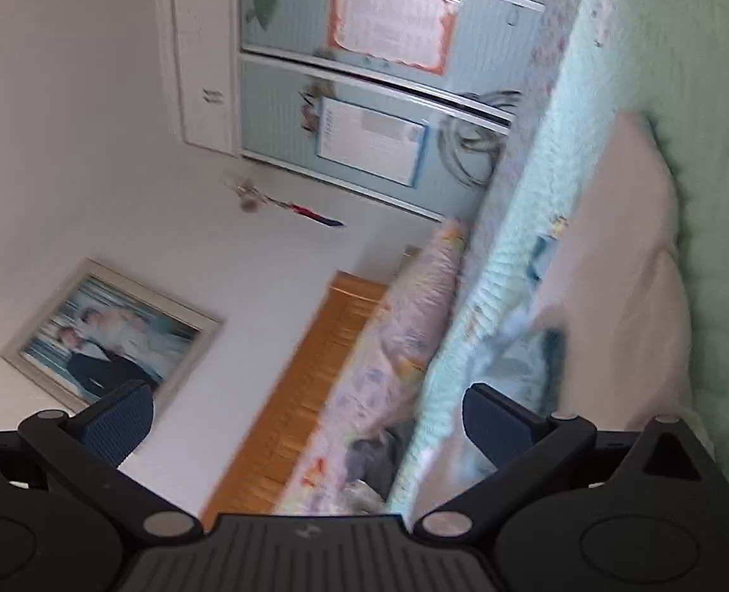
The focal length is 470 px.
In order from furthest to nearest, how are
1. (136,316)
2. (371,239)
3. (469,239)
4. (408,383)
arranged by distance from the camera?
1. (371,239)
2. (136,316)
3. (469,239)
4. (408,383)

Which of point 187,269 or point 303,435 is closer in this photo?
point 303,435

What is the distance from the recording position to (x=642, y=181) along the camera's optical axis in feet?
0.540

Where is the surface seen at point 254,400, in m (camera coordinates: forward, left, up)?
(1.926, 0.452, -0.442)

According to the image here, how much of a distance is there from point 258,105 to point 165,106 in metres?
0.679

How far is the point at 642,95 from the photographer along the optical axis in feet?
0.664

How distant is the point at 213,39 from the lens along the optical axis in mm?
2336

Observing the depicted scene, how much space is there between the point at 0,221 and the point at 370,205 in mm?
2062

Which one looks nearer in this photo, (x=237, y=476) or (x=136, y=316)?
(x=237, y=476)

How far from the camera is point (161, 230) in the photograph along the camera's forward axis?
2426 mm

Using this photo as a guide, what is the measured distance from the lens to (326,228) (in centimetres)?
260.7

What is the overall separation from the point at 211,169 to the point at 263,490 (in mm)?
2036

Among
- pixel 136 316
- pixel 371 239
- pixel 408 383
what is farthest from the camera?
pixel 371 239

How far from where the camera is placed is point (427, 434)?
0.672 m

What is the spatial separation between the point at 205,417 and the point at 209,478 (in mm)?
265

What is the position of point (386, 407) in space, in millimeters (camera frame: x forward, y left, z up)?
(1188, -59, -283)

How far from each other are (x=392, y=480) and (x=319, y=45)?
215.5 cm

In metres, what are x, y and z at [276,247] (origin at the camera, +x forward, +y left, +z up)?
(2.475, 0.463, 0.255)

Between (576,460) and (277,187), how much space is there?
9.279 feet

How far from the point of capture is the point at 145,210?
8.201 feet

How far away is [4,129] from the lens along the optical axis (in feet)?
5.356

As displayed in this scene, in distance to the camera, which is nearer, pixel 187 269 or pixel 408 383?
pixel 408 383

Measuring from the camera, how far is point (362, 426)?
3.907ft
